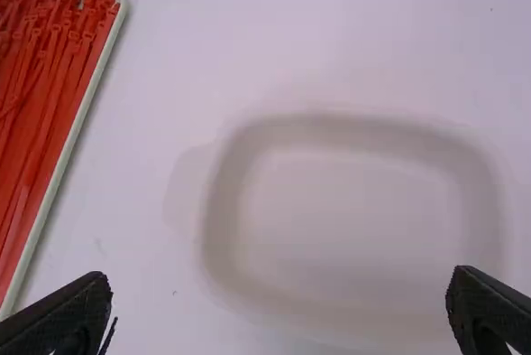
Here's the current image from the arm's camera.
### Does the white rectangular plastic dish at (22, 264) lie left or right of the jaws?
(1) right
(2) left
(2) left

### Forward gap along the tool axis between gripper tips and the white rectangular plastic dish at (22, 264)?
(1) 0.643 m
(2) 0.229 m
(3) 0.137 m
(4) 0.384 m
(3) 0.137 m

